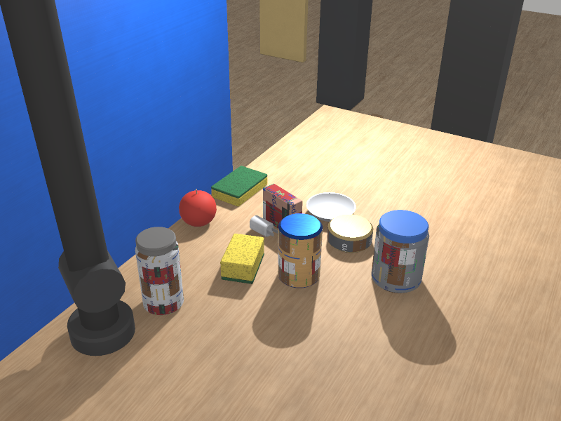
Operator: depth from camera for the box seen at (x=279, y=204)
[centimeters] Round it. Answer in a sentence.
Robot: The distance between the lens and the box seen at (x=279, y=204) is 118 cm.
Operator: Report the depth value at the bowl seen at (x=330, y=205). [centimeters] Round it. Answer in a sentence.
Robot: The bowl seen at (x=330, y=205) has a depth from the camera of 128 cm.
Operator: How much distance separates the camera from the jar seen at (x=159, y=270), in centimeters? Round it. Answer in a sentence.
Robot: From the lens, the jar seen at (x=159, y=270) is about 95 cm away.
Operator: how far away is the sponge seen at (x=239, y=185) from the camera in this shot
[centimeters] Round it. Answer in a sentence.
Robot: The z-distance from the camera to the sponge seen at (x=239, y=185) is 130 cm.
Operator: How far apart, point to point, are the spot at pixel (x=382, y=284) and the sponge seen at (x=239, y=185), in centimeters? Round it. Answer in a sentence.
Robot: The estimated distance from the sponge seen at (x=239, y=185) to the spot at pixel (x=382, y=284) is 40 cm.
